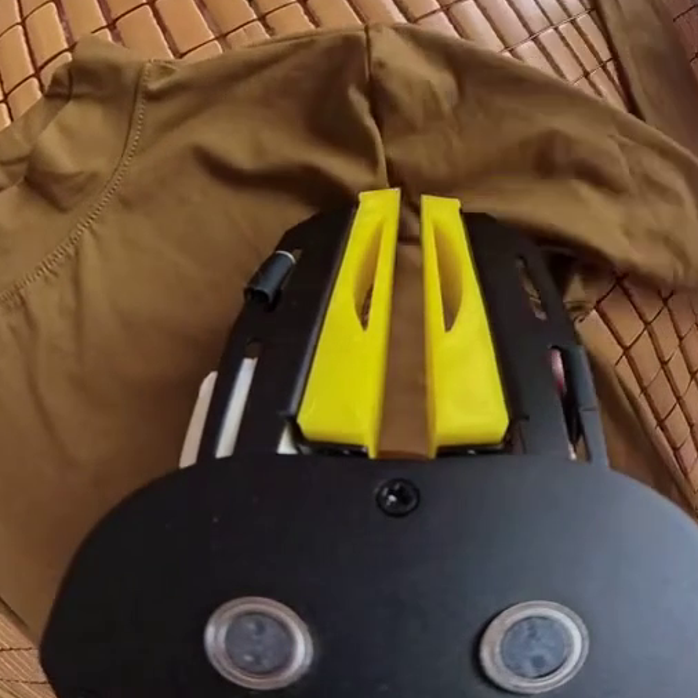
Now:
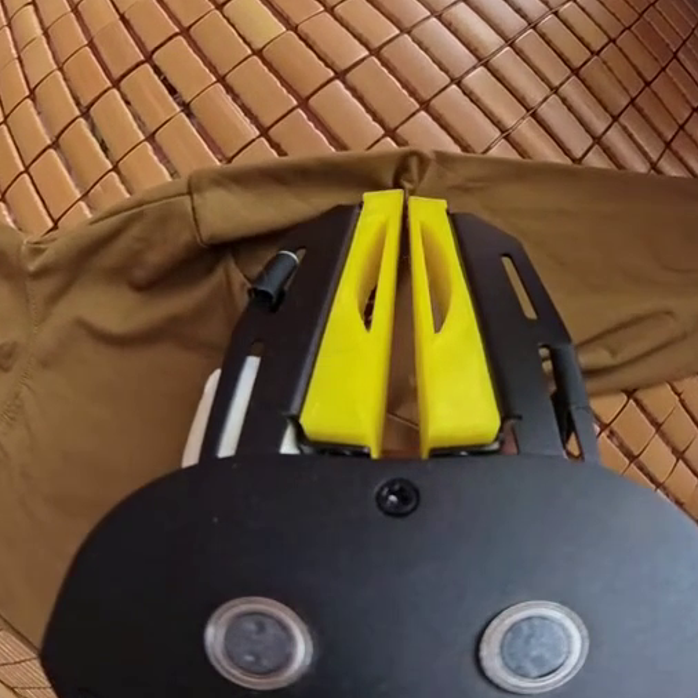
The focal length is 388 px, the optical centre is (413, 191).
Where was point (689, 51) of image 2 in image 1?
out of view
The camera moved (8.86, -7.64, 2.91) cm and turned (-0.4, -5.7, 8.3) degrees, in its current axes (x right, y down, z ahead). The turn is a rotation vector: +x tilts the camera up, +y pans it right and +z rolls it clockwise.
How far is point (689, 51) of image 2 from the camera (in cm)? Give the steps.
In image 1: out of view, so can't triangulate
Depth by eye ≈ 28.4 cm
